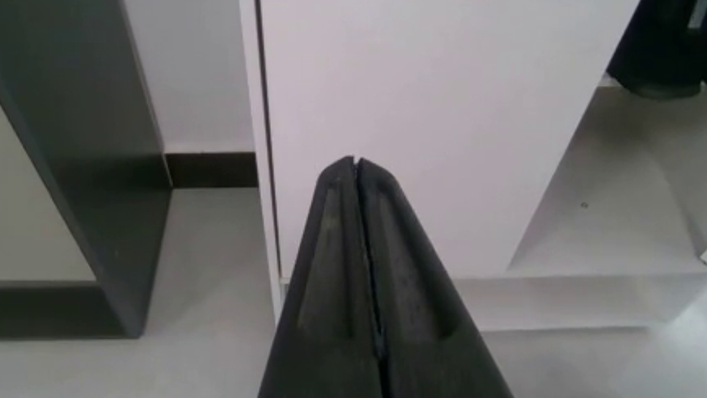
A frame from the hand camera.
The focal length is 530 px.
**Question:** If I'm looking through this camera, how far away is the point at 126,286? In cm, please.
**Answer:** The depth is 66.8 centimeters.

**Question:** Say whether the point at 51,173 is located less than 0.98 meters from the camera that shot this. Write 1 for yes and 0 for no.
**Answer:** 1

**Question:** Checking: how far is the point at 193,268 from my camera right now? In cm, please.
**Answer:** It's 80.1 centimeters away.

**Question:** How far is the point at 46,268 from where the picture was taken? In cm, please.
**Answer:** 58.0 centimeters or so.

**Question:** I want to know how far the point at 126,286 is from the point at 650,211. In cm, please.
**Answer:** My estimate is 68.9 centimeters.

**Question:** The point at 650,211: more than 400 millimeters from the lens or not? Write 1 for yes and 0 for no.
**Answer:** 1

